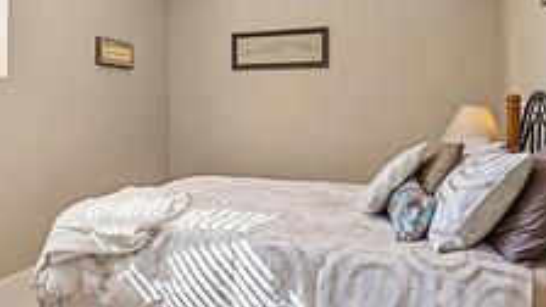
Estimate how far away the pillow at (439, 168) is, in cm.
226.2
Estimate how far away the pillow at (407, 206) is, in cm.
199.8
